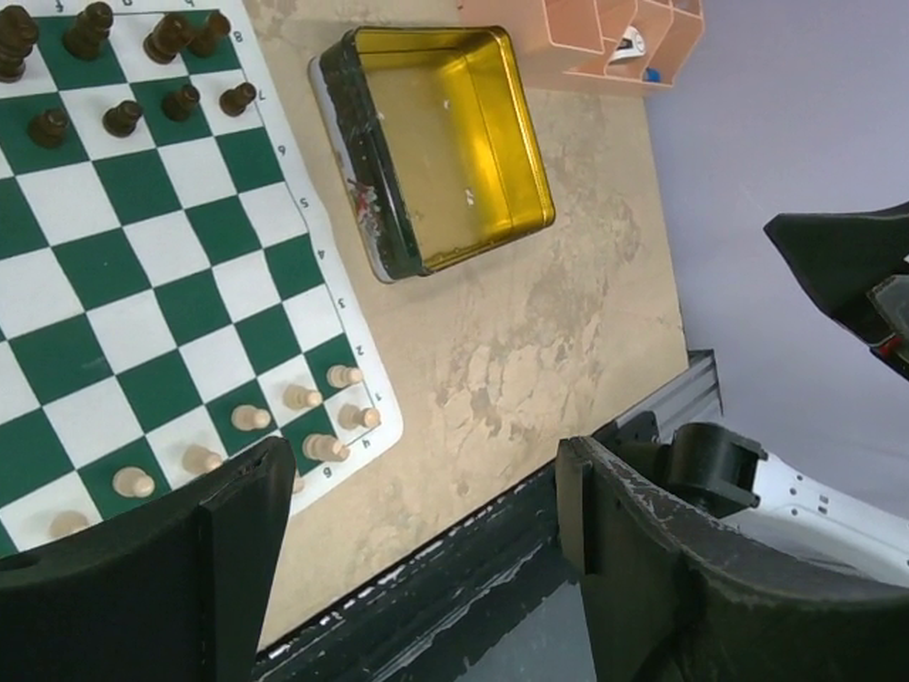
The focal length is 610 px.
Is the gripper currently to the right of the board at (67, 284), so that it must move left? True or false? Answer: True
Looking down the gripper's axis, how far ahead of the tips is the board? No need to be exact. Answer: 156 mm
